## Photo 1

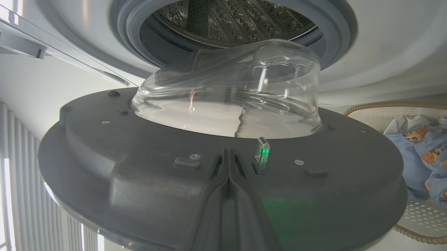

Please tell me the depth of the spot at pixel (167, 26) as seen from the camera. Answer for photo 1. 349 mm
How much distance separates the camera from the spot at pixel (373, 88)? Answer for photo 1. 297 mm
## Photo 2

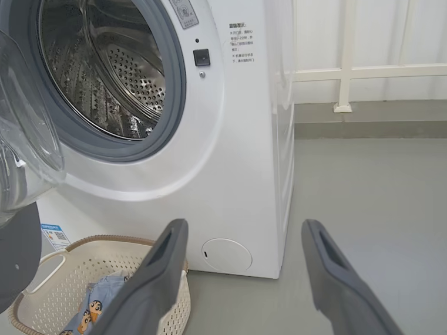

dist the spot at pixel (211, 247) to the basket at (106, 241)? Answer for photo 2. 222 mm
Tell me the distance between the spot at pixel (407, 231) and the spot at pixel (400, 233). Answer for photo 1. 21 mm
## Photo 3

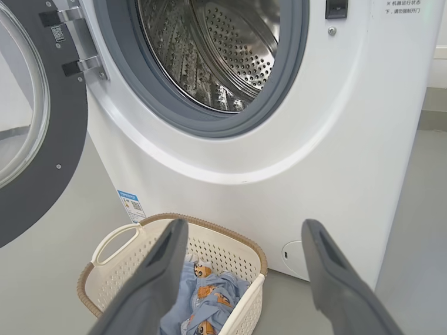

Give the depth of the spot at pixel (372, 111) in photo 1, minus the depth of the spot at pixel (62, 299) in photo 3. -208 mm
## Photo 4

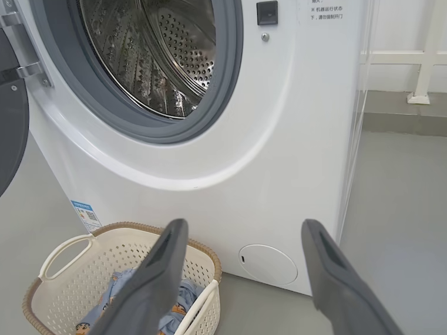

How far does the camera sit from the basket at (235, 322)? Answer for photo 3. 342 mm
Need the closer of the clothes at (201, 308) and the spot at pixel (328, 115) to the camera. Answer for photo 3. The spot at pixel (328, 115)
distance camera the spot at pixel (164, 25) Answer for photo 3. 538 mm
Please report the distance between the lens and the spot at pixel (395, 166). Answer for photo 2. 867 mm
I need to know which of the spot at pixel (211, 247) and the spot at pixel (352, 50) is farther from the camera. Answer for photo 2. The spot at pixel (352, 50)
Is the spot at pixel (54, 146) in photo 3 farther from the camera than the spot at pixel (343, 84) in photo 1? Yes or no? Yes
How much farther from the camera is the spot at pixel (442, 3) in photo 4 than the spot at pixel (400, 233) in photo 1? 379 mm
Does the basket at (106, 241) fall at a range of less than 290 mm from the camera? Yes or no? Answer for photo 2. No
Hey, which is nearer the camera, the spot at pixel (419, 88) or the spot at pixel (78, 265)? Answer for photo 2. The spot at pixel (78, 265)
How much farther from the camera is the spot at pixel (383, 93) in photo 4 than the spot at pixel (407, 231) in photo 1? 622 mm
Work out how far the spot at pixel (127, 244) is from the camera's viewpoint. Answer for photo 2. 592 mm
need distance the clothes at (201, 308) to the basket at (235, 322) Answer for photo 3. 95 mm
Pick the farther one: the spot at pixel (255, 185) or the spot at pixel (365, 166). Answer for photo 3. The spot at pixel (255, 185)
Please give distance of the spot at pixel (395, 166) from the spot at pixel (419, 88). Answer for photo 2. 429 mm
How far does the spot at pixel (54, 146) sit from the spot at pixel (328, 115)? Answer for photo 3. 408 mm
